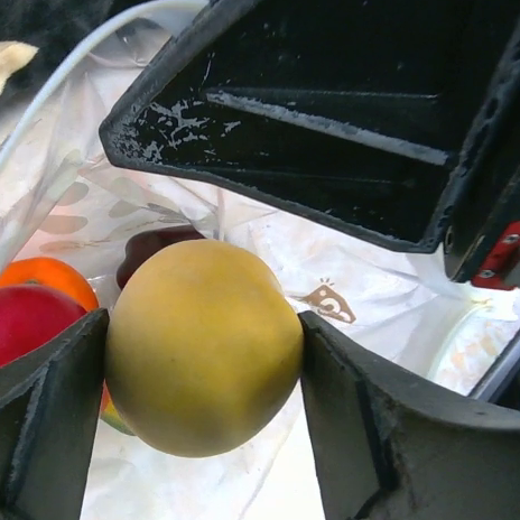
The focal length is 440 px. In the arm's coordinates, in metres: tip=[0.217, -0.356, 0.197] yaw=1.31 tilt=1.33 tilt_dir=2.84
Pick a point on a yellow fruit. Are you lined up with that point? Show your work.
Yellow fruit: at (203, 346)
Going straight down, the gripper lands at: (203, 322)
Error right in the image: about -0.006 m
Error up in the image: about -0.017 m
Image right, in the arm's axes = (cos(yaw), sin(yaw)) = (cos(1.31), sin(1.31)) = (0.258, 0.966)
Image up, in the arm's axes = (-sin(yaw), cos(yaw)) = (-0.966, 0.258)
Move = error right * image right + error up * image up = -0.006 * (0.258, 0.966) + (-0.017) * (-0.966, 0.258) = (0.015, -0.010) m
Target = tip + move = (0.217, -0.356) + (0.015, -0.010) = (0.232, -0.366) m
Length of the move = sqrt(0.015^2 + (-0.010)^2) = 0.018 m
Lined up (within 0.02 m)? 0.018 < 0.02, so yes
